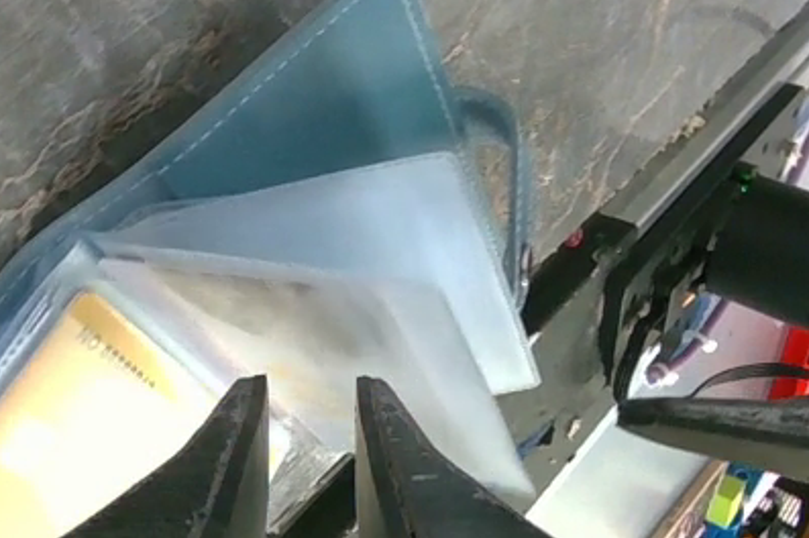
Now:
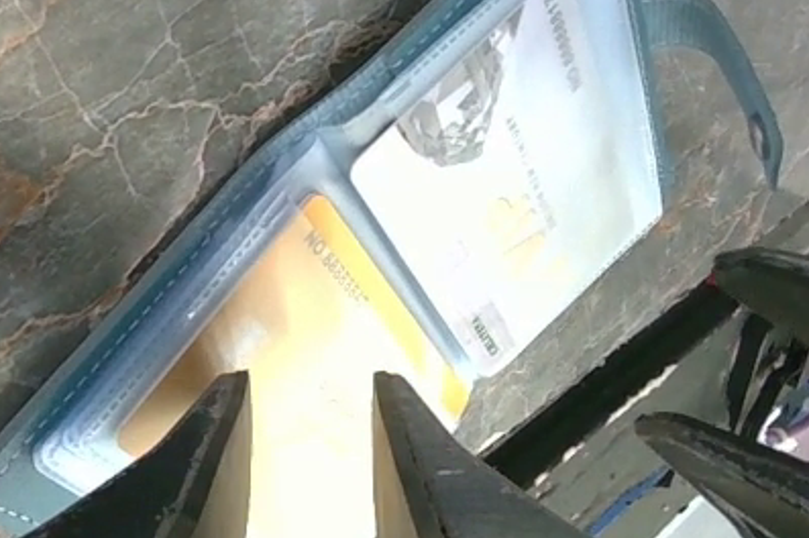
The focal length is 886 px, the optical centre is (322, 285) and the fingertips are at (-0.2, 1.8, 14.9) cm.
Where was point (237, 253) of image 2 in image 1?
[2, 361]
